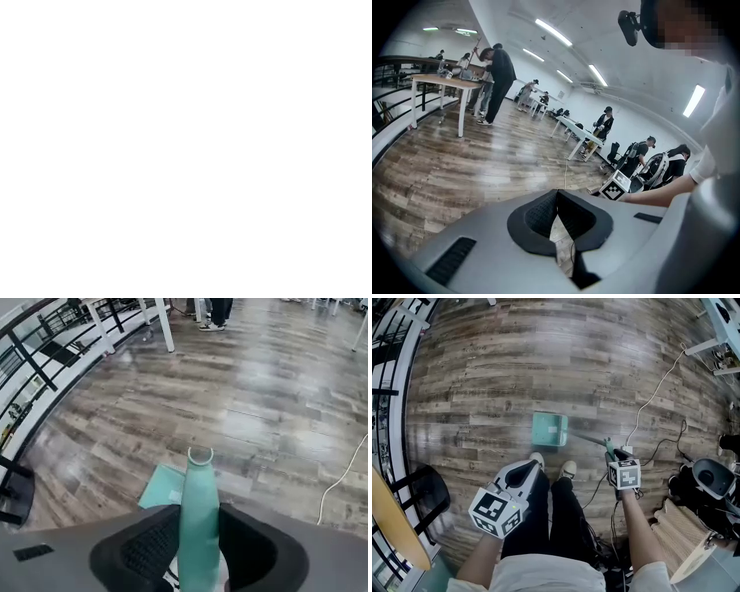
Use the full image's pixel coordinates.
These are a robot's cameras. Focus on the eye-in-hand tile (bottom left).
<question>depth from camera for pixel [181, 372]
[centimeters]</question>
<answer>119.5 cm</answer>
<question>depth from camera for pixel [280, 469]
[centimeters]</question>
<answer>68.4 cm</answer>
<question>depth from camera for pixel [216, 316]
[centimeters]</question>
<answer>132.8 cm</answer>
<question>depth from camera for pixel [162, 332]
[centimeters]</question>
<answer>172.5 cm</answer>
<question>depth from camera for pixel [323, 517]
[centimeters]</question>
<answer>52.3 cm</answer>
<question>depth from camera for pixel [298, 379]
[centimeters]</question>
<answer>91.8 cm</answer>
